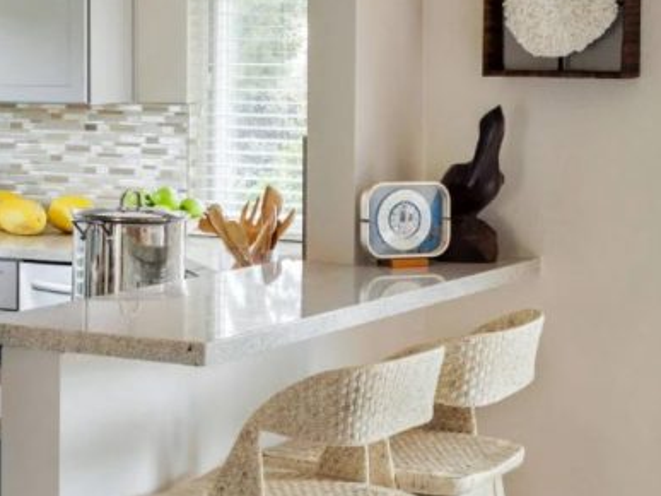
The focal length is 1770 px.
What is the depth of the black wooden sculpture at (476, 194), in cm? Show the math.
Endpoints: (491, 108), (488, 264)
Actual size ≈ 34.6 cm
Apparent size = √((491 - 488)² + (264 - 108)²) = 156 px
Depth = focal length × actual size / apparent size = 1770 × 34.6 / 156 = 392.6 cm
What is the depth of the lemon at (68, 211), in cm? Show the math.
Endpoints: (46, 206), (91, 206)
Actual size ≈ 15.5 cm
Apparent size = 91 - 46 = 45 px
Depth = focal length × actual size / apparent size = 1770 × 15.5 / 45 = 609.7 cm
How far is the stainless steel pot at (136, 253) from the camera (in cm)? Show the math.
Endpoints: (73, 253), (185, 253)
Actual size ≈ 22.2 cm
Apparent size = 185 - 73 = 112 px
Depth = focal length × actual size / apparent size = 1770 × 22.2 / 112 = 350.8 cm
